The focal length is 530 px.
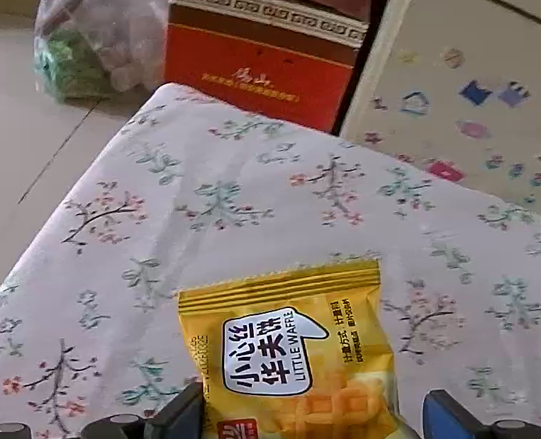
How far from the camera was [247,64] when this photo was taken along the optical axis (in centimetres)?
56.8

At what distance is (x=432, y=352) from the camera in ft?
0.92

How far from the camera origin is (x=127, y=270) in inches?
11.18

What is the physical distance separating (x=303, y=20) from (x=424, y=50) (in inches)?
9.07

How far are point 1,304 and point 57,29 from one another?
23.70 inches

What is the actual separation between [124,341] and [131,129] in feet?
0.54

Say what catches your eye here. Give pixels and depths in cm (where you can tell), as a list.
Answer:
- clear plastic bag [89,37]
- yellow Little Waffle packet [302,398]: 13.2 cm
- red carton [266,23]: 52.9 cm
- floral tablecloth [266,214]: 32.8 cm

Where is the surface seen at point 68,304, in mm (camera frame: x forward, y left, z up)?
(265, 108, -43)

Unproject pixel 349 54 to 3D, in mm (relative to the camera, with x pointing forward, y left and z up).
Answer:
(536, -81, 176)

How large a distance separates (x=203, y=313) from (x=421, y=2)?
0.801 feet

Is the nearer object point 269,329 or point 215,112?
point 269,329

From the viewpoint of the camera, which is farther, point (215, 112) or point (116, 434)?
point (215, 112)

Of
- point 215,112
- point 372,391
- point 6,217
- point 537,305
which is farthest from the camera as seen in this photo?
point 6,217

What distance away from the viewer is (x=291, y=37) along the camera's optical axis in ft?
1.75

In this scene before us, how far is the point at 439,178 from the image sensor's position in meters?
0.37

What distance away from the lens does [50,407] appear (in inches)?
8.92

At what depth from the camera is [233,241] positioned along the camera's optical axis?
0.31m

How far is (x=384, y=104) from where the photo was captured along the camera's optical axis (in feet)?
1.17
